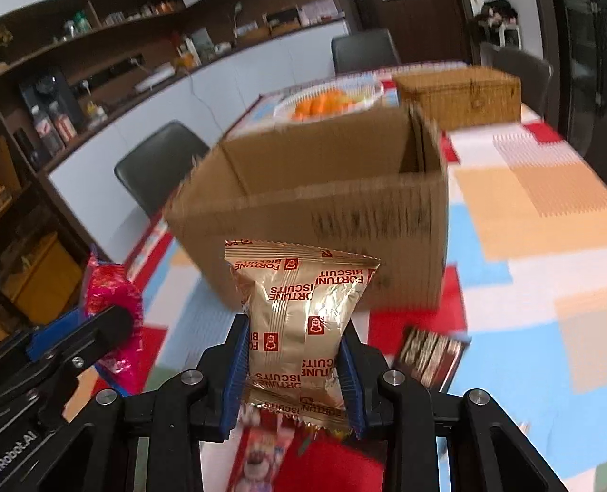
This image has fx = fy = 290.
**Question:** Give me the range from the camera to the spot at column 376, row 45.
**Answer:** 132.4 cm.

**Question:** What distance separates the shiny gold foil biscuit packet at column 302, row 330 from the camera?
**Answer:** 9.9 cm.

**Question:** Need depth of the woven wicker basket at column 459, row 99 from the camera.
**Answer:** 43.1 cm.

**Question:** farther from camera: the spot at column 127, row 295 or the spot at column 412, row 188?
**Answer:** The spot at column 412, row 188.

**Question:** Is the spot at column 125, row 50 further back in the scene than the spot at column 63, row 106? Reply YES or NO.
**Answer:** YES.

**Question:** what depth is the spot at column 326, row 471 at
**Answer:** 17.8 cm.

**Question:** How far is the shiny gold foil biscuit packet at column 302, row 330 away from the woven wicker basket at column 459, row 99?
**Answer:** 52.8 cm.

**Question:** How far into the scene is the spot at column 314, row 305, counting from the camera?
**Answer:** 10.1 cm.

